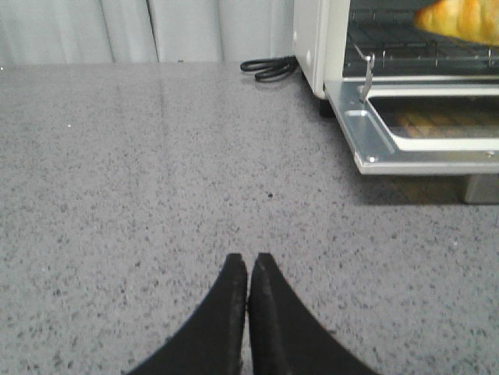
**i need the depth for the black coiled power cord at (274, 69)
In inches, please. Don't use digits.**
Twenty-two inches

